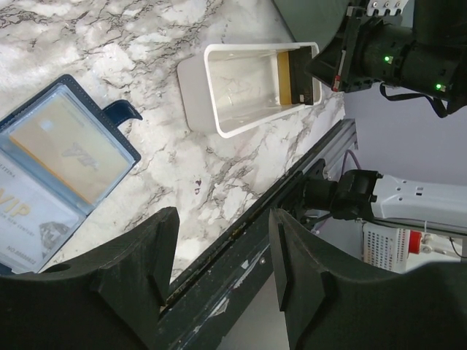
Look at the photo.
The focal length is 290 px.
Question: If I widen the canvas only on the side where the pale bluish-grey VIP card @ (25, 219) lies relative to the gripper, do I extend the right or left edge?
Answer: left

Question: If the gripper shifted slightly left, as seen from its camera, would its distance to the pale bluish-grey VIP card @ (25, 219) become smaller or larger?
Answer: smaller

